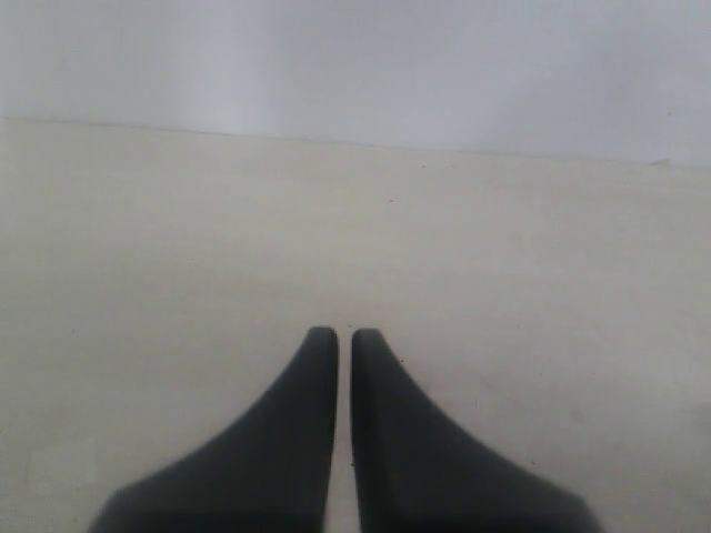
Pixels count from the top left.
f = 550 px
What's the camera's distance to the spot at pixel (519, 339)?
Its depth is about 39.7 centimetres.
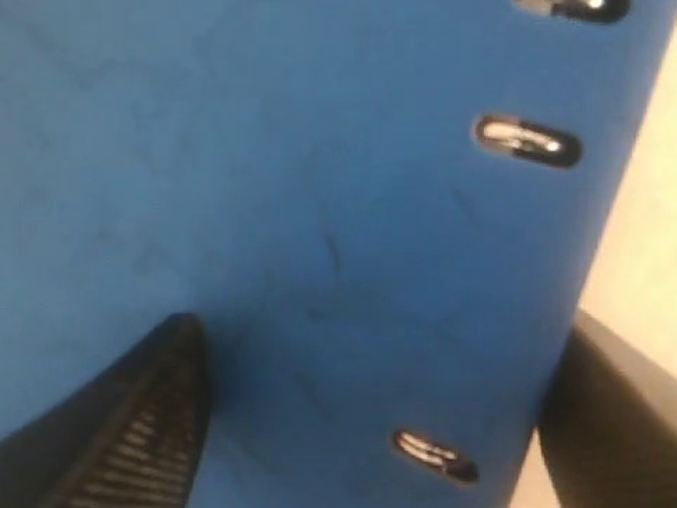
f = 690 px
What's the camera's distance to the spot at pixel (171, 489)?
Its depth is about 11.1 centimetres.
